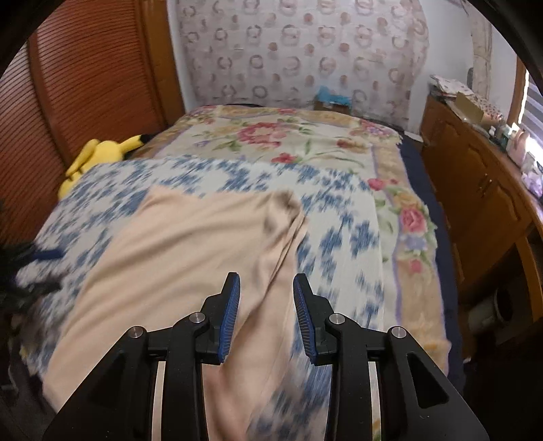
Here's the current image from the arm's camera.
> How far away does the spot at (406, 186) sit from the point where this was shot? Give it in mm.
~699 mm.
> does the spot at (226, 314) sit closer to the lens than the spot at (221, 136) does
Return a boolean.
True
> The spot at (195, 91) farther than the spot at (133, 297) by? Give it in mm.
~1647 mm.
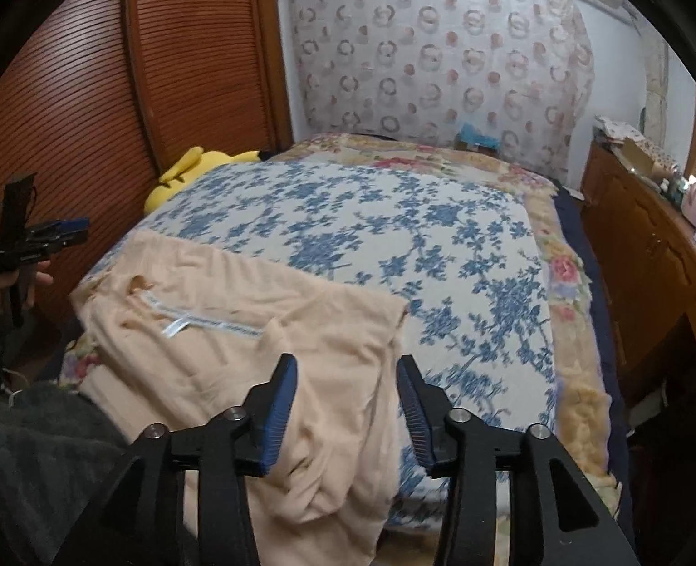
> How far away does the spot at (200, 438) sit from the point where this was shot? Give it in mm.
~65 mm.
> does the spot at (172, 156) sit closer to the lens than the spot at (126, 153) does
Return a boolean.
False
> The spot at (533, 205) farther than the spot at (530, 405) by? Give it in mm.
~760 mm.
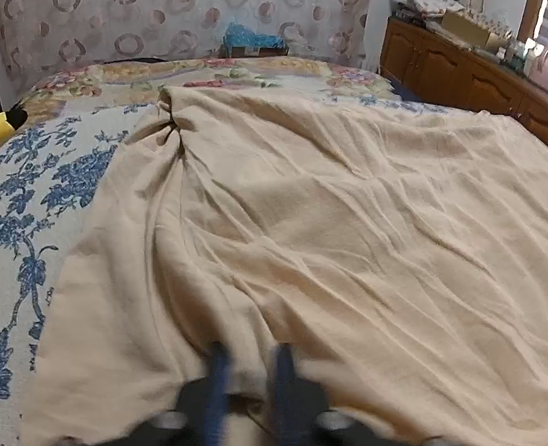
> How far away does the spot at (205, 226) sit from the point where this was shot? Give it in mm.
~165 mm.
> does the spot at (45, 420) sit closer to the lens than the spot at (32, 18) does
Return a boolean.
True
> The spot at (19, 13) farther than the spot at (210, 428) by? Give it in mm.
~1171 mm.
